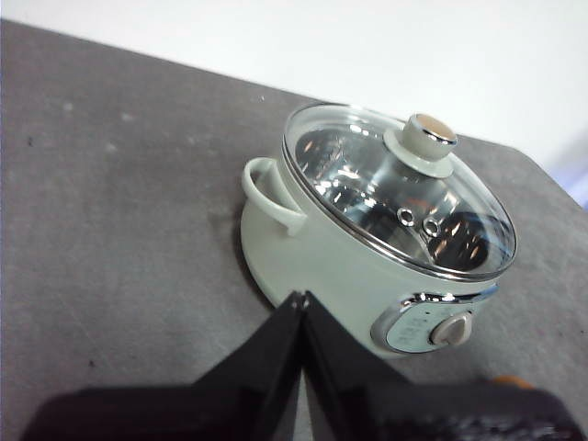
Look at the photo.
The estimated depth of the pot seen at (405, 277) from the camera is 30.3 centimeters.
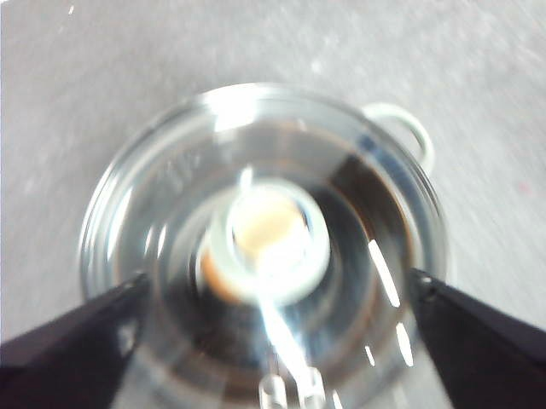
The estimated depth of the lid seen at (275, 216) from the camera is 20.7 centimeters.
